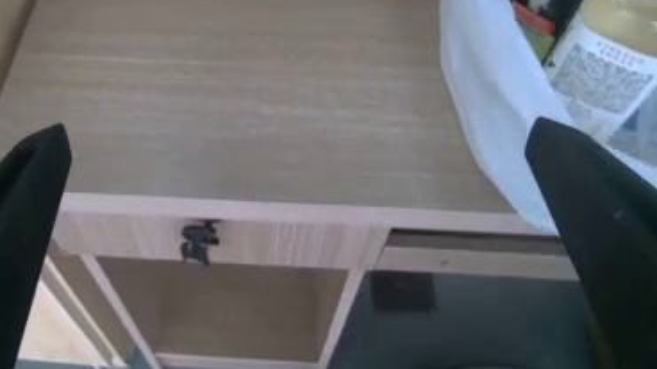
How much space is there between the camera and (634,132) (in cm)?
48.4

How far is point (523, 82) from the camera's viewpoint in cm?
37.5

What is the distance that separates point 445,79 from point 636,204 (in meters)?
0.403

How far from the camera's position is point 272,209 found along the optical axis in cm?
42.4

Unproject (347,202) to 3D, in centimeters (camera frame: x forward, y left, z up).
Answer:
(42.5, -1.1, -1.3)

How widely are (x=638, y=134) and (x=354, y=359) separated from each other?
0.728 m

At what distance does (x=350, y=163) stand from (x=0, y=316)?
0.363 m

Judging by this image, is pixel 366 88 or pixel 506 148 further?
pixel 366 88

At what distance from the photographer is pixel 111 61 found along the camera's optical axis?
0.471 metres

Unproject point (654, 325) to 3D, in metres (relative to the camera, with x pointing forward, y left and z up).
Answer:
(0.097, -0.048, -0.021)

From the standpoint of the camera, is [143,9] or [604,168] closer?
[604,168]

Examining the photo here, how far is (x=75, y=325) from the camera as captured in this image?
759mm

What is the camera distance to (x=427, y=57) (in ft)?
1.676

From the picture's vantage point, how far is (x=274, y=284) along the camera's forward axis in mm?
1014

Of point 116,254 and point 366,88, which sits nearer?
point 366,88

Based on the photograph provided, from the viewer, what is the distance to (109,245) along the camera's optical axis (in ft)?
1.683

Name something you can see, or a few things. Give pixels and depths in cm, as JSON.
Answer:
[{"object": "bag", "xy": [477, 104], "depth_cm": 42.1}]

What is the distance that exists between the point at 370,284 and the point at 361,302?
0.041 meters
